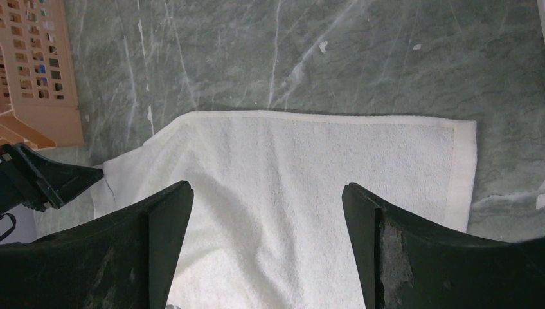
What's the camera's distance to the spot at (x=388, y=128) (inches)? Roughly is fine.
9

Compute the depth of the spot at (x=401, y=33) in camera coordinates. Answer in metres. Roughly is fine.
0.21

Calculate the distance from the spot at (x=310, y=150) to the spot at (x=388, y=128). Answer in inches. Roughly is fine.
3

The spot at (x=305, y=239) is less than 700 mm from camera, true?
yes

